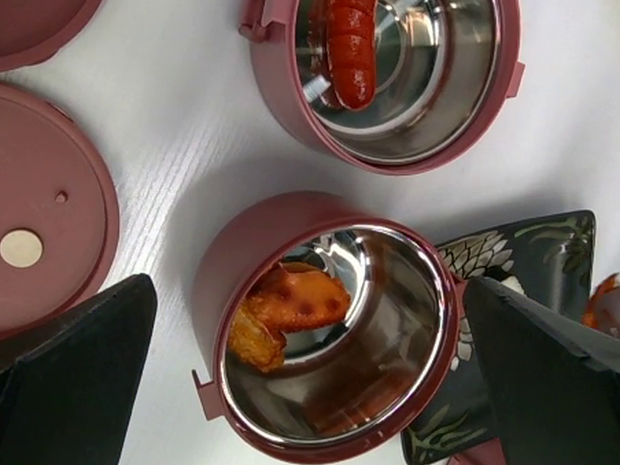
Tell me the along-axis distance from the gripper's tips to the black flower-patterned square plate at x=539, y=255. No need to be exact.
The black flower-patterned square plate at x=539, y=255: 0.18 m.

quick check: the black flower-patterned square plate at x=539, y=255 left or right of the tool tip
Right, as far as I can tell.

